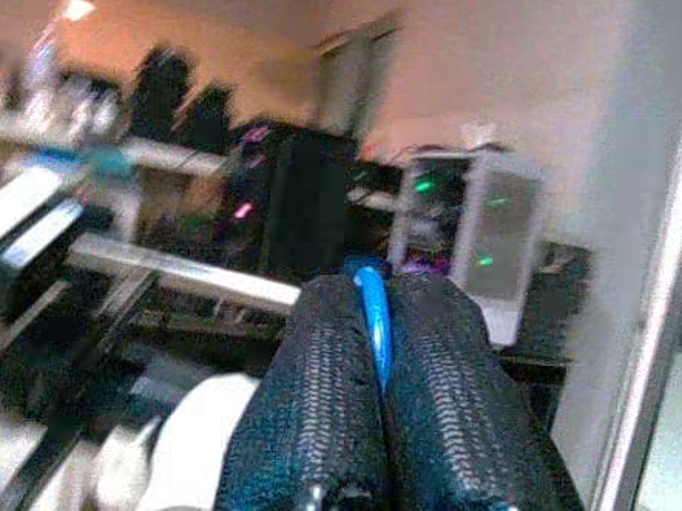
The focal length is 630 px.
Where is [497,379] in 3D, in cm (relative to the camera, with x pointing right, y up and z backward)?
(1.7, -1.3, -6.8)

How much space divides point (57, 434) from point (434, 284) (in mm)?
232

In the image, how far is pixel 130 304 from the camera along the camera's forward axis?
0.303m

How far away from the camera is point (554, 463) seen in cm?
6.6

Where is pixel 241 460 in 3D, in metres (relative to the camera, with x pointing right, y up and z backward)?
(-0.010, -0.021, -0.063)

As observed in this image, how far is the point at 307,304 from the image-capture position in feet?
0.268

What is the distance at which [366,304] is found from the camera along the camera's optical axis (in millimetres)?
83

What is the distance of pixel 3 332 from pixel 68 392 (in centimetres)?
4.2

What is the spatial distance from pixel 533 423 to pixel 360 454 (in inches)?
0.80

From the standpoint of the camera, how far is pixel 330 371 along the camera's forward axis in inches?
2.63

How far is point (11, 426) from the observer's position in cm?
26.4

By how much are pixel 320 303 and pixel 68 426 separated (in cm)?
23.2

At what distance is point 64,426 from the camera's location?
0.268 metres

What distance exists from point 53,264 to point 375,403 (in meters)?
0.218

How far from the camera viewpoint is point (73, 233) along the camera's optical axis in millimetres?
251

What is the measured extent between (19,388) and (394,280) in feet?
0.743

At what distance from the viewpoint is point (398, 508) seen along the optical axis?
0.063m

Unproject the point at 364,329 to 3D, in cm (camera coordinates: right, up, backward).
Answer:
(0.3, -0.9, -7.8)
